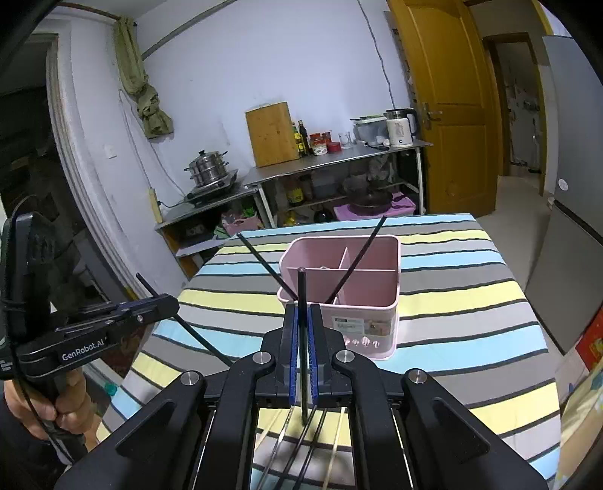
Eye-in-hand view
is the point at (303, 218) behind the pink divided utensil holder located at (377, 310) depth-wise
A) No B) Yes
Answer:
B) Yes
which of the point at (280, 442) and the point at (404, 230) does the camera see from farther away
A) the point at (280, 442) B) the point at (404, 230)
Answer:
B) the point at (404, 230)
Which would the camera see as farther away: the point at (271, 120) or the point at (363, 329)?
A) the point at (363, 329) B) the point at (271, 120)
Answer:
B) the point at (271, 120)
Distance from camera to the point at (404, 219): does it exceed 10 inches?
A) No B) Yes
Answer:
B) Yes
